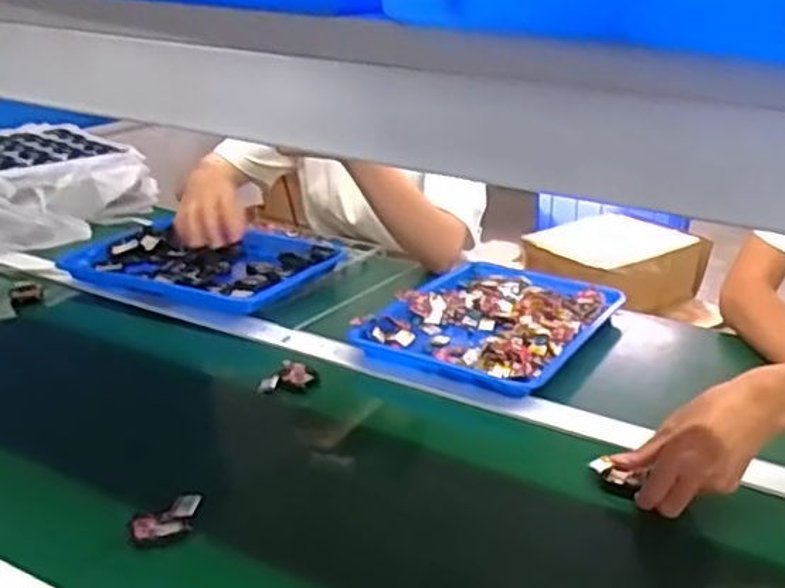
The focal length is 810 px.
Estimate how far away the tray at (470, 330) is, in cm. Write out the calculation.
Endpoints: (349, 340), (623, 297)
True span ≈ 35.2 cm
Span in the image = sqrt((623 - 349)^2 + (340 - 297)^2) = 277 px
Depth = focal length * true span / span in the image = 810 * 35.2 / 277 = 102.9 cm
